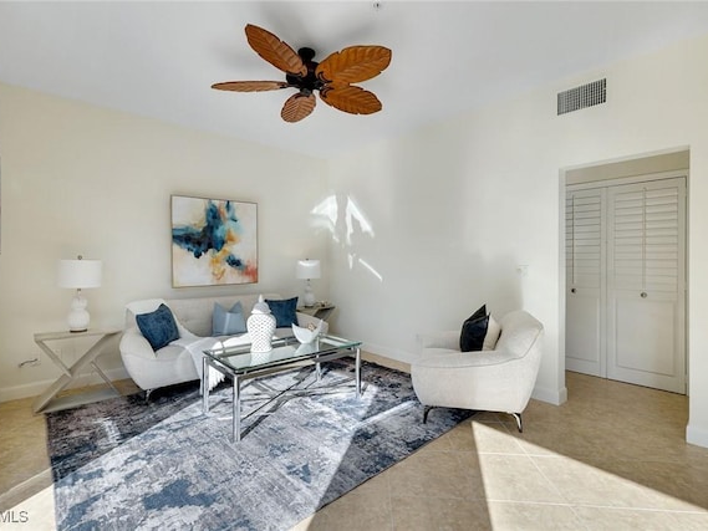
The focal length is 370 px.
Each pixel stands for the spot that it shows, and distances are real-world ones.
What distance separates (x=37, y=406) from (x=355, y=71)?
3.51 metres

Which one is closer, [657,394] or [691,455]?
[691,455]

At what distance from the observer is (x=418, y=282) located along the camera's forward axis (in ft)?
14.4

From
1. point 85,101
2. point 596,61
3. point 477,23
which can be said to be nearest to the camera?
point 477,23

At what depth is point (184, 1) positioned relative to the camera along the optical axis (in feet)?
7.11

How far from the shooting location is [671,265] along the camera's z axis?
11.9 feet

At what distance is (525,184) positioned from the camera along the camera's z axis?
11.4 ft

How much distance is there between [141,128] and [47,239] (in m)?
1.45

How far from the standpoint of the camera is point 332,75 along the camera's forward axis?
2.38m

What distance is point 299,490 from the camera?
78.4 inches

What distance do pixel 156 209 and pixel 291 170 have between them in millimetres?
1911

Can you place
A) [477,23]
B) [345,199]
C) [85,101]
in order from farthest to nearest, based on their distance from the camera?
[345,199], [85,101], [477,23]

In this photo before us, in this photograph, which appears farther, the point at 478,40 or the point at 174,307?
the point at 174,307

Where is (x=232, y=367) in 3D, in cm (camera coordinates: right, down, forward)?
(-87, 73, 262)

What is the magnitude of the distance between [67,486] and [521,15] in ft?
12.6

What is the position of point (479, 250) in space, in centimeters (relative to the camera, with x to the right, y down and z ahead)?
(127, -15, 383)

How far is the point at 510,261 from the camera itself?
3.59 meters

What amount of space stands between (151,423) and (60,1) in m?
2.84

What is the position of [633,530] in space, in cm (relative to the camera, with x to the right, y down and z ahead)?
(129, 122, 177)

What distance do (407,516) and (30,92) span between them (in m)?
4.47

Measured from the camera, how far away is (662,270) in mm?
3663

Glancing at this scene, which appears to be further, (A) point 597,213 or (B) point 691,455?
(A) point 597,213

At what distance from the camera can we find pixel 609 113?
3002 mm
